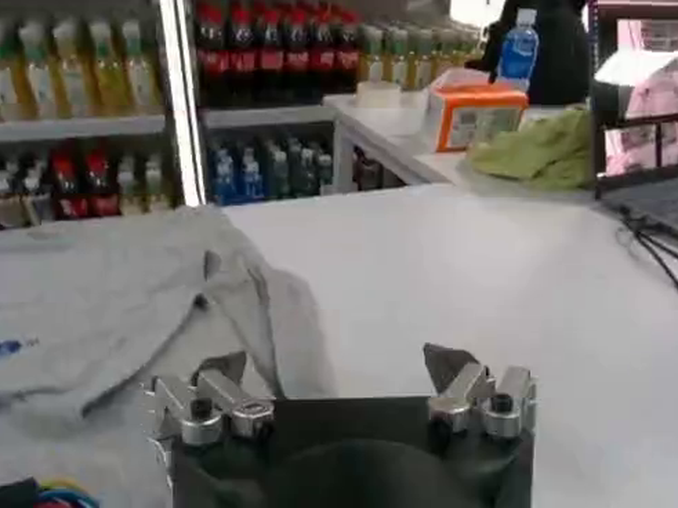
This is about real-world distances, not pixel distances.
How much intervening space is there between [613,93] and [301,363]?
529 mm

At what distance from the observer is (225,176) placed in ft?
4.12

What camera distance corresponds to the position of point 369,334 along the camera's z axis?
1.124 feet

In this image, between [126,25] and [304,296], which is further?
[126,25]

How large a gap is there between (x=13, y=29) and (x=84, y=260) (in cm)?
96.7

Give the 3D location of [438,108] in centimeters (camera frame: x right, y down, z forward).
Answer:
(15.6, -23.0, 73.1)

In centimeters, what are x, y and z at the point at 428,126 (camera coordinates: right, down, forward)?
(14.8, -21.2, 76.8)

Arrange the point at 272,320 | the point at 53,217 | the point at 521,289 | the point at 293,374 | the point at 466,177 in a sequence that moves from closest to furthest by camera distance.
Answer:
1. the point at 293,374
2. the point at 272,320
3. the point at 521,289
4. the point at 466,177
5. the point at 53,217

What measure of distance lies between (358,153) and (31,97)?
2.792 ft

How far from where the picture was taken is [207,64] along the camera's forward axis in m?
1.13

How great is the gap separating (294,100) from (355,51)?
21.0 cm

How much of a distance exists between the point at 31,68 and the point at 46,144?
30.0cm

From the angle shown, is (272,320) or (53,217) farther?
(53,217)

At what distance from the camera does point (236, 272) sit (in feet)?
1.32

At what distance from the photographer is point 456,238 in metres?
0.49

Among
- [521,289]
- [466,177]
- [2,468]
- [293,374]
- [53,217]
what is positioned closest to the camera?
[2,468]

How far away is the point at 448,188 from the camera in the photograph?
61.4 cm

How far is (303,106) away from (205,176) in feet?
1.05

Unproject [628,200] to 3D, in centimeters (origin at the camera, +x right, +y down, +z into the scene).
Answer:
(35.3, -6.4, 56.4)

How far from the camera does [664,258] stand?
468 millimetres

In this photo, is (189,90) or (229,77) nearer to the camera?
(189,90)

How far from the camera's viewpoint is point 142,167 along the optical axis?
50.22 inches

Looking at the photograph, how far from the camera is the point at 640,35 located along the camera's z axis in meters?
0.58
